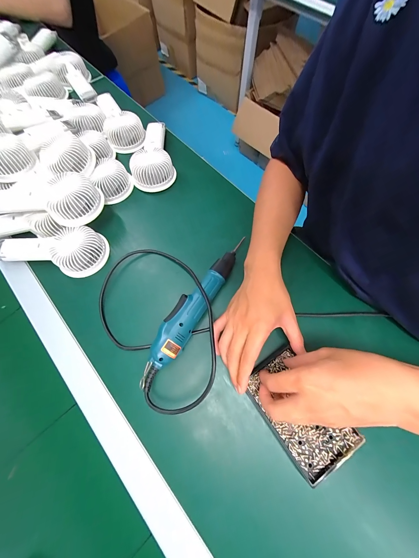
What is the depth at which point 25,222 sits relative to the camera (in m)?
0.36

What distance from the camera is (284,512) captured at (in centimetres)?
30.8

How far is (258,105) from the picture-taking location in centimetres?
112.5

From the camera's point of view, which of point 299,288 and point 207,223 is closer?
point 299,288

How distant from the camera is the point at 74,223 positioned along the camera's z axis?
0.35m

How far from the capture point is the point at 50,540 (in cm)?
26.3

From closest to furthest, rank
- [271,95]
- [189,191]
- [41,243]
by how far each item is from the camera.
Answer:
[41,243]
[189,191]
[271,95]

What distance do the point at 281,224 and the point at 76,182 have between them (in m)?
0.34

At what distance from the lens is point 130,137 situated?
17.43 inches

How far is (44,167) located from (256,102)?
1153mm

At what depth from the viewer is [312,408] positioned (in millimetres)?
205

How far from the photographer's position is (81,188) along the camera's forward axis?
0.34m

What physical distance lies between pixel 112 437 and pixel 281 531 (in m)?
0.27

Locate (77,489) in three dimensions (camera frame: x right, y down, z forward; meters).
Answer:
(-0.188, 0.300, 0.298)

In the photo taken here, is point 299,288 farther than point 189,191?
No

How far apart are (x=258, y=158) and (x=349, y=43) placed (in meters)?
1.27

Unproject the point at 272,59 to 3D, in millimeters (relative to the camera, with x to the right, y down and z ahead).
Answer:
(289, -1004, 953)

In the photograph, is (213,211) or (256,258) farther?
(213,211)

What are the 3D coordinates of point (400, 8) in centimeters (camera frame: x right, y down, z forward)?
(14.6, -20.8, 16.0)

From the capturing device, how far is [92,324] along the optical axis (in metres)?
0.34

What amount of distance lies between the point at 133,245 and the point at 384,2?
39.7 cm

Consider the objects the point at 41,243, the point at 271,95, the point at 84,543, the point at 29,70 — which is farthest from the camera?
the point at 271,95

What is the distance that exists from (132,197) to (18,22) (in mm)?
647
